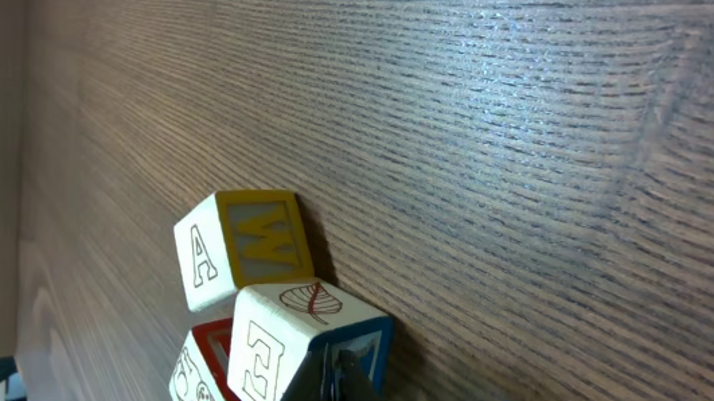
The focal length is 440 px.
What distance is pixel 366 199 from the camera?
123mm

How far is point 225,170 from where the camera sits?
0.175 m

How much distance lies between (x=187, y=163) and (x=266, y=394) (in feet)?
0.418

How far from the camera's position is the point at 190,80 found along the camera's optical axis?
196 millimetres

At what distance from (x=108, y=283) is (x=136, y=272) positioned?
5.6cm

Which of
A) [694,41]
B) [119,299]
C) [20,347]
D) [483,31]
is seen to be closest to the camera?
[694,41]

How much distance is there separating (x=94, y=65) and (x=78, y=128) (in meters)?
0.058

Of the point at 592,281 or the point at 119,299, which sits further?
the point at 119,299

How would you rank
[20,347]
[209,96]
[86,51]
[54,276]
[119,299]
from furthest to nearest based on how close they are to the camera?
1. [20,347]
2. [54,276]
3. [86,51]
4. [119,299]
5. [209,96]

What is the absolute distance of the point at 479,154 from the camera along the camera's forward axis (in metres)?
0.100

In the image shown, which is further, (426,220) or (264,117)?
(264,117)

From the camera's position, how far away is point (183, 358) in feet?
0.442

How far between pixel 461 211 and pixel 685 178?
4.2 cm

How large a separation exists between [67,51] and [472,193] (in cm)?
37.8

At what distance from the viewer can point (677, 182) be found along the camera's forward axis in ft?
0.248

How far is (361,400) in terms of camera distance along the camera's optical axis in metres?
0.068

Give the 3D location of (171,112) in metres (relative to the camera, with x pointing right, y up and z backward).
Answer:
(-0.091, 0.043, -0.210)

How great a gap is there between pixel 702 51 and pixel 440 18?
53 millimetres

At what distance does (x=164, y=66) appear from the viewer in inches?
8.45

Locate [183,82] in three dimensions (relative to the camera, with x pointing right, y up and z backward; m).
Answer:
(-0.081, 0.055, -0.201)

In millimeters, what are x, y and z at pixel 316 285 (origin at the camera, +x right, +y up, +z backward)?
(-12, -24, -124)

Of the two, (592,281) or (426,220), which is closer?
(592,281)

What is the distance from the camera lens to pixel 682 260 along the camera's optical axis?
75 millimetres
